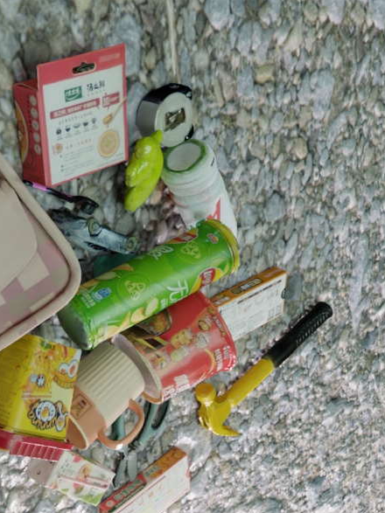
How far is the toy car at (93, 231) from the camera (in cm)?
89.5
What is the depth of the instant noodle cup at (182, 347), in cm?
99.7
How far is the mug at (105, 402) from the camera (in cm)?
95.8
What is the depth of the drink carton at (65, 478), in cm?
102.2
